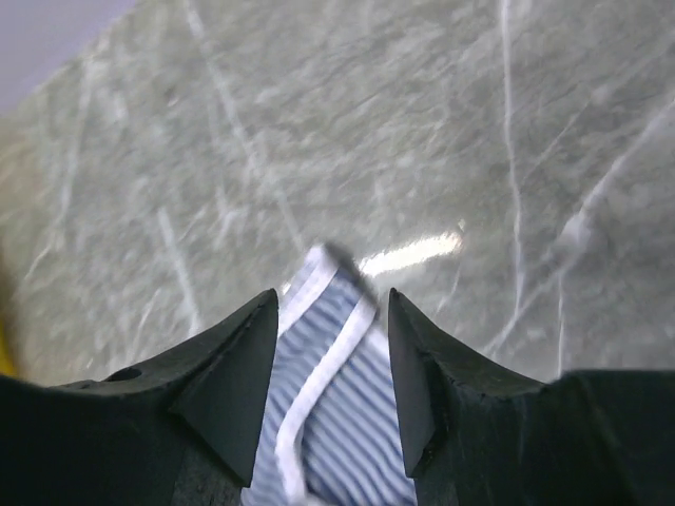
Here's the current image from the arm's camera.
Can you estimate how far point x=468, y=96 is from point x=586, y=25 in metres?
about 0.061 metres

Do you think point x=586, y=25 or point x=188, y=290 is closer to the camera?
point x=586, y=25

what's the real distance point x=188, y=290 to point x=648, y=267
Measure in metres.
about 0.293 metres

the depth at point x=654, y=342 in metres?
about 0.191 metres

How far is point x=654, y=342 to point x=319, y=136 in metres?
about 0.211 metres

What's the depth of point x=319, y=136 in this frame in metres?
about 0.263 metres

